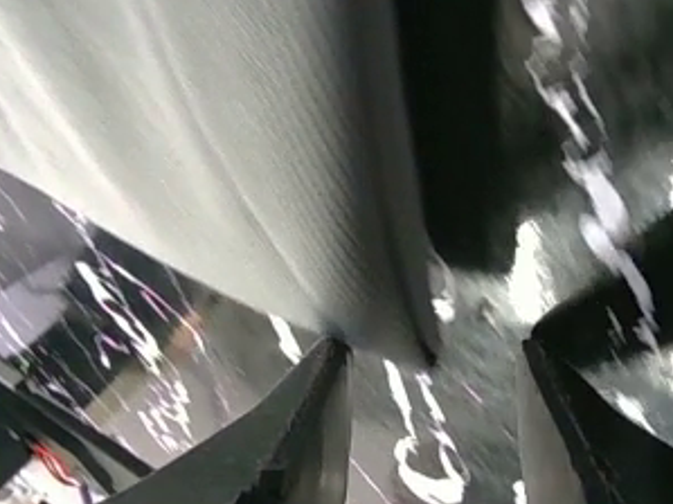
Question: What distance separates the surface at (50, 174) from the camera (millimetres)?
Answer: 181 millimetres.

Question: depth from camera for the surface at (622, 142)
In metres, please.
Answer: 0.103 metres.

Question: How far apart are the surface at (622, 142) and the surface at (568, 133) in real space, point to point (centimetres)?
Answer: 0.8 centimetres.

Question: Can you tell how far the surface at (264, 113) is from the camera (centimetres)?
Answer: 10.3 centimetres.

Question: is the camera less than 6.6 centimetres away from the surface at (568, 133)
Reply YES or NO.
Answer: NO.

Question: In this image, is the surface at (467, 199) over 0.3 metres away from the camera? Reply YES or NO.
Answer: NO.

